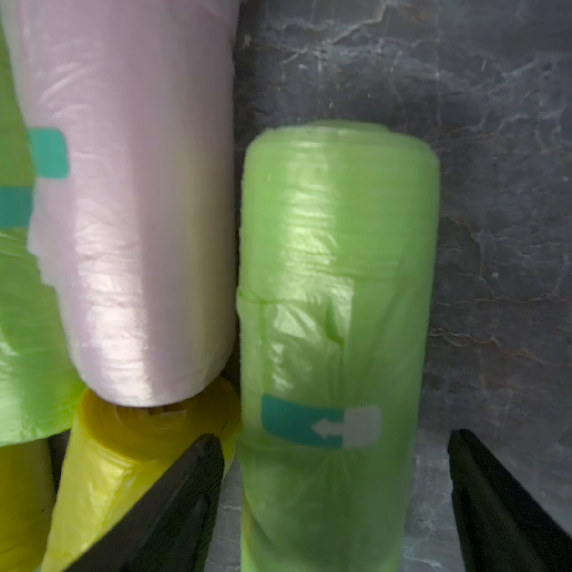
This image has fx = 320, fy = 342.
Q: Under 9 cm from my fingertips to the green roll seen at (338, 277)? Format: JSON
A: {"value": true}
